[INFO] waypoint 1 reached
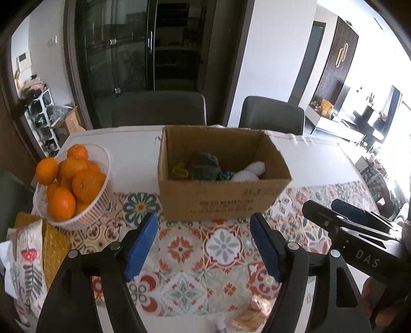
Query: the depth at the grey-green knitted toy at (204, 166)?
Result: 0.338 metres
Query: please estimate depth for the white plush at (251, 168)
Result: 0.355 metres
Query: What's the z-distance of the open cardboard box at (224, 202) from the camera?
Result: 0.281 metres
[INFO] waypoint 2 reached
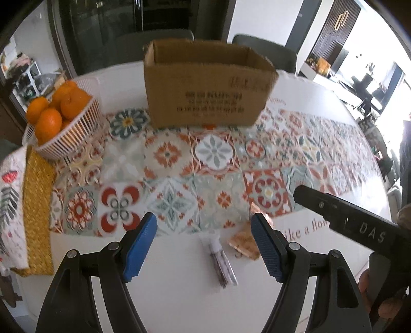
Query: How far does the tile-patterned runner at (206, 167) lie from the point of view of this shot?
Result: 0.294 metres
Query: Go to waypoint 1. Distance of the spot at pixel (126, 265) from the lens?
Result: 0.064 metres
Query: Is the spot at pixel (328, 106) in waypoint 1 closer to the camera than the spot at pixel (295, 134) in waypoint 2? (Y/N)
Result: N
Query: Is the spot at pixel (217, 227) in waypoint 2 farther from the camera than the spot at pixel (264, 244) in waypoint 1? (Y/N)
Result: Y
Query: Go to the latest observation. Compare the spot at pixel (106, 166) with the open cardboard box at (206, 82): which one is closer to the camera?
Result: The open cardboard box at (206, 82)
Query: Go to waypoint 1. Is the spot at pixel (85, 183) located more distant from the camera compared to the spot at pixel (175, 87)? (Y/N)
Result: N
